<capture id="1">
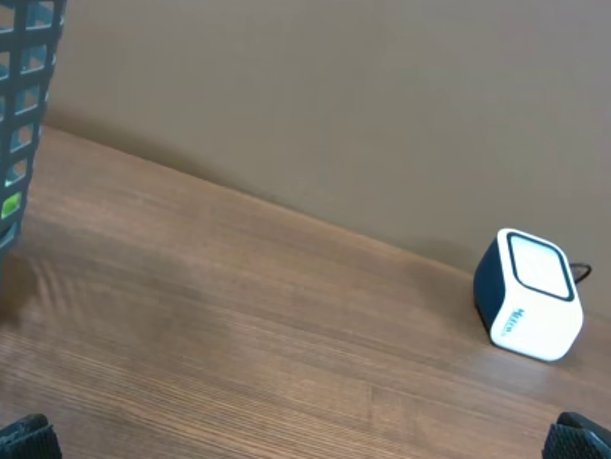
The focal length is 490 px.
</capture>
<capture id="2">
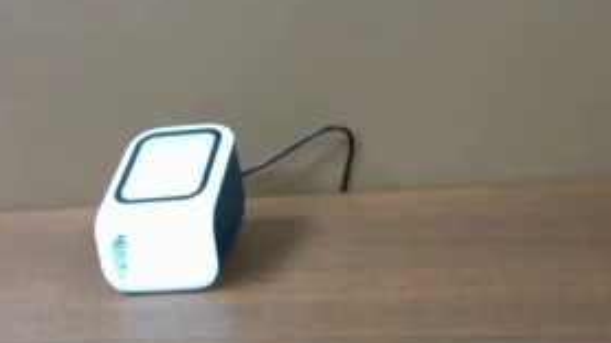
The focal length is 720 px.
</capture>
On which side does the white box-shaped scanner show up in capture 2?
left
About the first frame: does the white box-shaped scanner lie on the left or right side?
right
